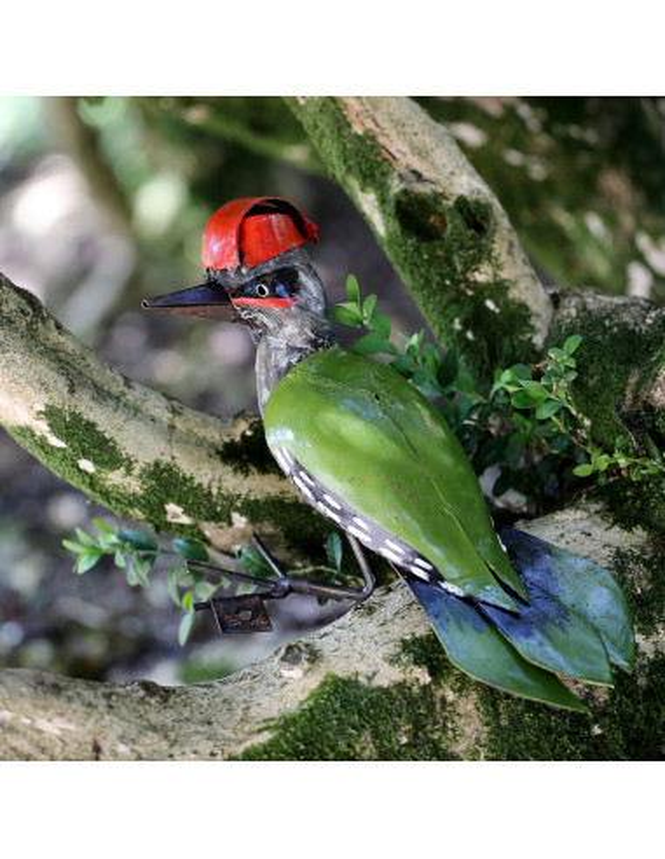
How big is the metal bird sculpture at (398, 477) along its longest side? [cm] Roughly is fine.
around 30 centimeters
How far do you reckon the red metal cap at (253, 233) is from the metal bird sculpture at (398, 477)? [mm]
154 millimeters
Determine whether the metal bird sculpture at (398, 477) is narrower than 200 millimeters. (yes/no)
Yes.
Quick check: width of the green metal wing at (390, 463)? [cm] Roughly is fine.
It measures about 6 centimeters.
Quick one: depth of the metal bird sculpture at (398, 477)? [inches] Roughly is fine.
Maybe 26 inches.
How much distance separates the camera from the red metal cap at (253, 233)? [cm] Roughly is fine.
It's about 71 centimeters away.
